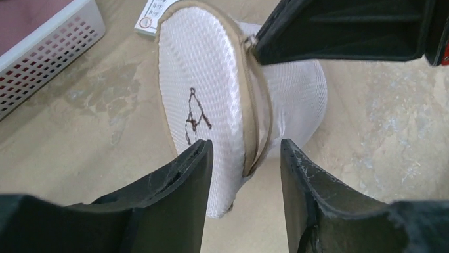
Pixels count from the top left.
Q1. Could you work out how far sideways the hand needs to shift to line up with the white basket at 40,56?
[A] 25.5 cm to the right
[B] 25.5 cm to the left
A1. B

Q2. Follow the gripper's pointing line: does it get within 4 cm of the laundry bag at 241,104?
[A] Yes
[B] No
A2. A

Q3. Forward gap along the approach axis between gripper tips and the laundry bag at 241,104?
A3. 1.4 cm

